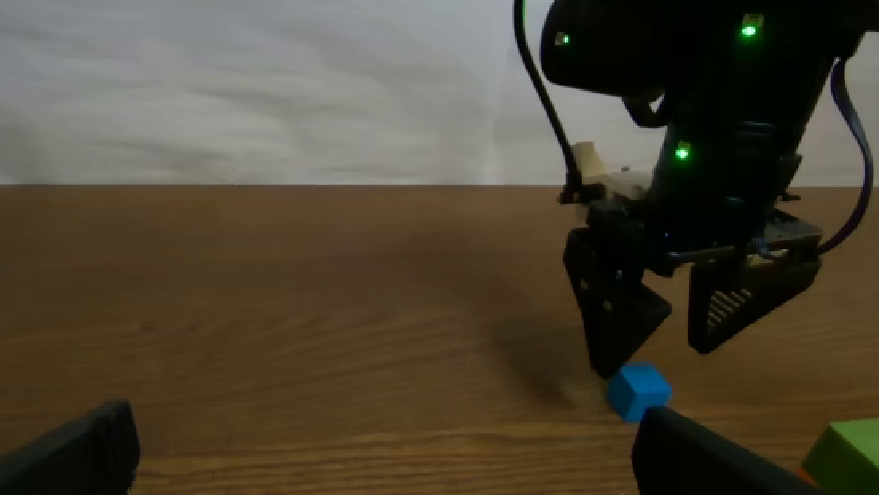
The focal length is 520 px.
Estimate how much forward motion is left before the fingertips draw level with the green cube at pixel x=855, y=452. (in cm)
The green cube at pixel x=855, y=452 is 11.9 cm ahead.
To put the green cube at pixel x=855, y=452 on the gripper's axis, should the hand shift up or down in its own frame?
You'd move down.
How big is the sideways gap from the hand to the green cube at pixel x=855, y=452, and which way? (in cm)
Close to 22.0 cm right.
